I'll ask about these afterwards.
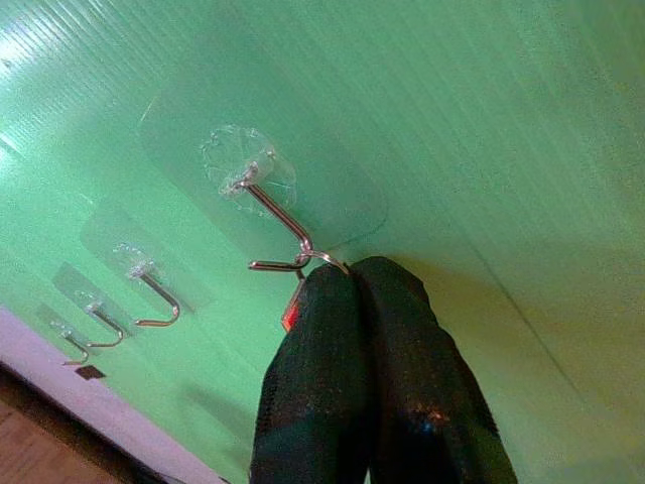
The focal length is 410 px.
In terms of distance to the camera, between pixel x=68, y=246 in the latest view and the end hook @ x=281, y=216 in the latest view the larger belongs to pixel x=68, y=246 in the latest view.
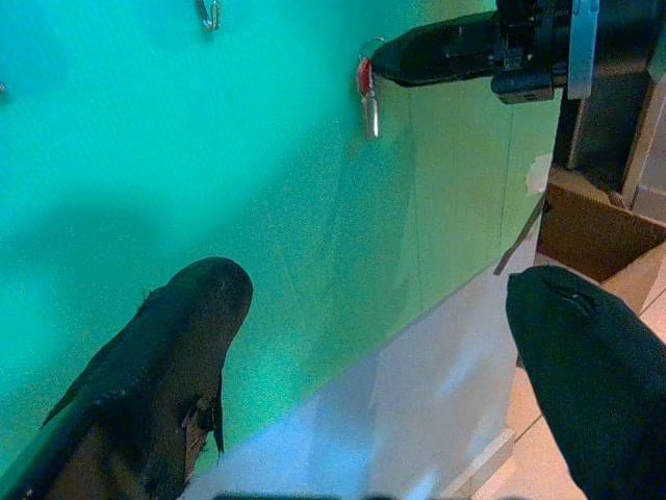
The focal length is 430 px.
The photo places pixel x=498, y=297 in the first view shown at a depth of 9 cm.
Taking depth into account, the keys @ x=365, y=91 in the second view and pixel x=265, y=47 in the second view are 7 cm apart.
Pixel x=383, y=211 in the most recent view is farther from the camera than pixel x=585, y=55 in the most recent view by 13 cm.
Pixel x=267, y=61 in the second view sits 21 cm from the camera.
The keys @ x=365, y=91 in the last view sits 25 cm from the camera.
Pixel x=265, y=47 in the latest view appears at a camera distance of 21 cm.
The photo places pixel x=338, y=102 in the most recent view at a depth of 25 cm.
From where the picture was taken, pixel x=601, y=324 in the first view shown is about 8 cm away.
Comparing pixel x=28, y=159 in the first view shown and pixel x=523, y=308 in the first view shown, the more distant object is pixel x=28, y=159 in the first view shown.
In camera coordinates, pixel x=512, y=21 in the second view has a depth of 19 cm.
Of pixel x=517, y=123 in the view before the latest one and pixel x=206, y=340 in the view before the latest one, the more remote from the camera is pixel x=206, y=340 in the view before the latest one.
